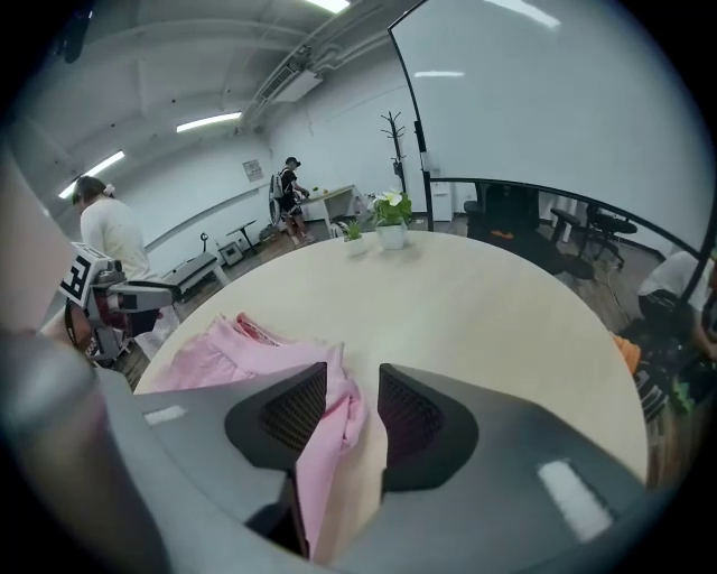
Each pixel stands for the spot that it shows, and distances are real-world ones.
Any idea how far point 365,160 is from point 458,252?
That's roughly 307.9 centimetres.

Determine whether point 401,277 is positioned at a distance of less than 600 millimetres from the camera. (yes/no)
Yes

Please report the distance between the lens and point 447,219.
229.6 centimetres.

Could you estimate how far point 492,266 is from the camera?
27.8 centimetres or so.

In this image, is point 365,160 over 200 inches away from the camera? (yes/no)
No

